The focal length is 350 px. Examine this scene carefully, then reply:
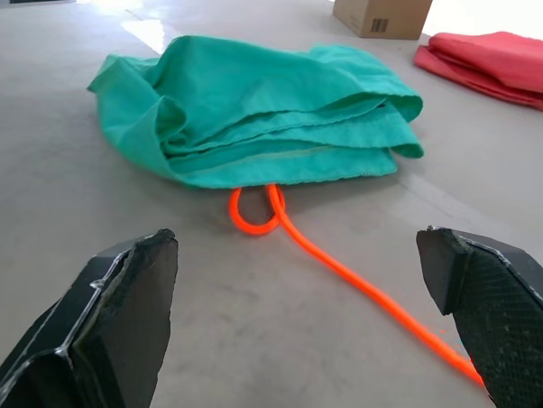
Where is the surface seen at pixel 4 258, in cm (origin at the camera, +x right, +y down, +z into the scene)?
(-13.7, 2.8, 17.8)

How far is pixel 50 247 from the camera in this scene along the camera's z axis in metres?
0.18

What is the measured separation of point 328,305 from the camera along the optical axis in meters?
0.17

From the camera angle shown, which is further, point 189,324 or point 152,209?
point 152,209

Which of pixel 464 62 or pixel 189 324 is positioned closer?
pixel 189 324

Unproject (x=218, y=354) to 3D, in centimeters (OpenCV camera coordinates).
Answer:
(-2.3, 6.5, 15.2)

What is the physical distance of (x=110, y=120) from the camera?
0.23 metres

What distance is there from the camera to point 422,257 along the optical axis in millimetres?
102

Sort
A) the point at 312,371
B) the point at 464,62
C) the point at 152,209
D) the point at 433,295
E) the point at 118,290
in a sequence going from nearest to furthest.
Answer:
the point at 118,290 → the point at 433,295 → the point at 312,371 → the point at 152,209 → the point at 464,62

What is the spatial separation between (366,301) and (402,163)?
0.14m

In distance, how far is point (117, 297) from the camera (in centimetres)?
6.3

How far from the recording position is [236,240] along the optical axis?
0.664 feet

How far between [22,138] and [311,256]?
0.758 ft

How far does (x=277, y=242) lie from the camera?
203 millimetres

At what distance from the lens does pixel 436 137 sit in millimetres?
315

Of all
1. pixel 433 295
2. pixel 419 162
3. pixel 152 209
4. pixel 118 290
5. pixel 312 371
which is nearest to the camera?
pixel 118 290

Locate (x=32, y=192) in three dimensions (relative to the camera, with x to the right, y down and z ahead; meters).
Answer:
(-0.149, -0.007, 0.216)

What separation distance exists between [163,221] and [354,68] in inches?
8.18

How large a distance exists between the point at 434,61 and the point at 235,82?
31.9cm

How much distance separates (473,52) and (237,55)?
13.24 inches

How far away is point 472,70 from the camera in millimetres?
441

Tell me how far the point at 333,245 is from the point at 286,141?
7.8 centimetres

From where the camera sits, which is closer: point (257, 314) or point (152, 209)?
point (257, 314)
